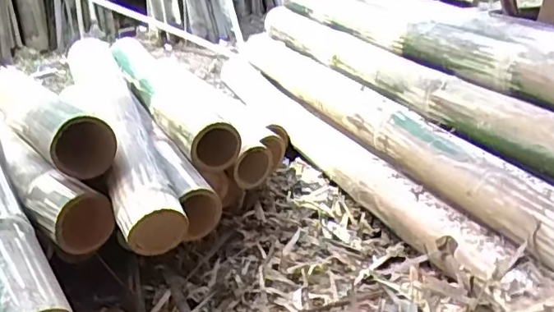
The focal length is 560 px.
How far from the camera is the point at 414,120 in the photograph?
1.166 meters

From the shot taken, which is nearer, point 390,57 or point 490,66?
point 490,66

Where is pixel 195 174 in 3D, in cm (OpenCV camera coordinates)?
(-14.5, 3.3, 98.5)

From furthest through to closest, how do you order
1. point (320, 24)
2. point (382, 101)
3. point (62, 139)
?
point (320, 24), point (382, 101), point (62, 139)

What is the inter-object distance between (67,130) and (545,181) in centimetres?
78.3

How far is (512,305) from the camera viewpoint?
843 millimetres

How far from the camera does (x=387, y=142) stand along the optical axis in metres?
1.188

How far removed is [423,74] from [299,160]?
390 millimetres

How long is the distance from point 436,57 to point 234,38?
1.500 meters

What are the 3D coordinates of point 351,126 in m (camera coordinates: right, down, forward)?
(0.178, -0.072, 1.333)

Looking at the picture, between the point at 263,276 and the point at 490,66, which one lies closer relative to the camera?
the point at 263,276

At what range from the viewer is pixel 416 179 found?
1.141m

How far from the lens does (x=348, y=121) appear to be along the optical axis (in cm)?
134.2

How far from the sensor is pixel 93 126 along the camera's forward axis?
2.820 ft

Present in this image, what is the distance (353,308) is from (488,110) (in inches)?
17.93

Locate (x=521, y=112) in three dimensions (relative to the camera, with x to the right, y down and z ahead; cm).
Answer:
(43.7, -7.7, 99.3)

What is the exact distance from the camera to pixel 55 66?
2.646m

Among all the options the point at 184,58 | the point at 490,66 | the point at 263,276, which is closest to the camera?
the point at 263,276

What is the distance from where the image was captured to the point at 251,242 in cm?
114.0

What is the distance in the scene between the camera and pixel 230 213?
49.43 inches

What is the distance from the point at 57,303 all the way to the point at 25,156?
14.31 inches

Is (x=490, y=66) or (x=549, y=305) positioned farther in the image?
(x=490, y=66)

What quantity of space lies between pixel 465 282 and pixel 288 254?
32.6cm
